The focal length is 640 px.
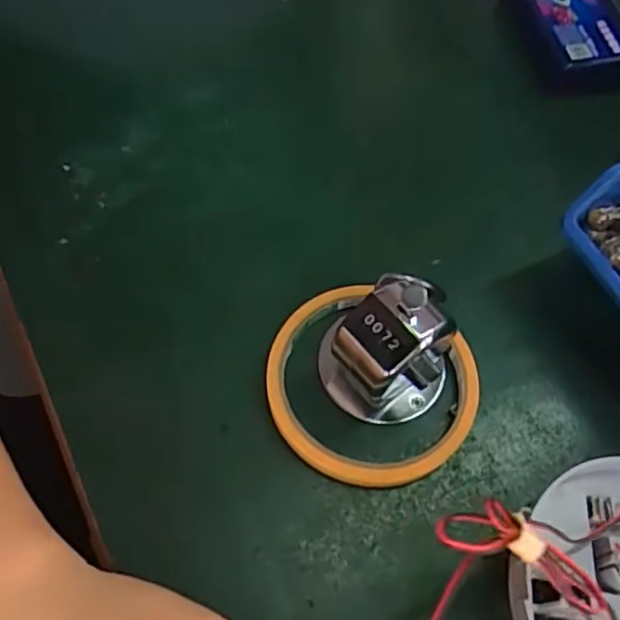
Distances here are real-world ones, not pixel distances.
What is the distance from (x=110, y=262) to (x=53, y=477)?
10.2 centimetres

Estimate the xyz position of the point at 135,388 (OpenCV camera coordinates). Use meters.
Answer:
(-0.076, 0.034, 0.278)

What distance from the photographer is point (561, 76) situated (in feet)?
1.18

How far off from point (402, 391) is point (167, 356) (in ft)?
0.35

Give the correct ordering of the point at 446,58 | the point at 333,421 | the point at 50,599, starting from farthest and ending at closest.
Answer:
1. the point at 446,58
2. the point at 333,421
3. the point at 50,599

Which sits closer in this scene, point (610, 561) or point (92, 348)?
point (610, 561)

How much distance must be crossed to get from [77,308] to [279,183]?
0.393ft

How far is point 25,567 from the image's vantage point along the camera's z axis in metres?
0.21

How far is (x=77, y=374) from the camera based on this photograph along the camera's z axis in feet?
0.91

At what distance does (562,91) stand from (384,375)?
0.23m

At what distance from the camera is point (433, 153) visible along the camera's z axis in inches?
14.78

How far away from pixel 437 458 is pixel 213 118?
0.692ft

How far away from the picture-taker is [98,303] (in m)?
0.29

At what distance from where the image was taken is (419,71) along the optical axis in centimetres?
40.9

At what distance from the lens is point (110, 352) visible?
0.931 feet

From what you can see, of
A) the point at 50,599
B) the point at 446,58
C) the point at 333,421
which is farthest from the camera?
the point at 446,58

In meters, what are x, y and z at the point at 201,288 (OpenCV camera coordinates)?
(-0.050, -0.010, 0.298)

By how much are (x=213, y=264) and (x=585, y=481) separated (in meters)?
0.19

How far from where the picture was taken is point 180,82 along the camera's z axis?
0.37 meters

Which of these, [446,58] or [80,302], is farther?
[446,58]

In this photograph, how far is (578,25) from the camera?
368 mm

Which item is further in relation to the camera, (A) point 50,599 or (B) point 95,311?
(B) point 95,311

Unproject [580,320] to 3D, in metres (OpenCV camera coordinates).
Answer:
(0.143, 0.006, 0.336)
